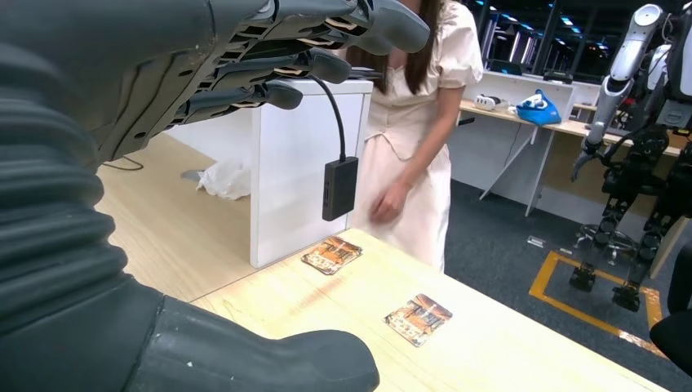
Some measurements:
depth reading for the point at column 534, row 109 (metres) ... 2.1
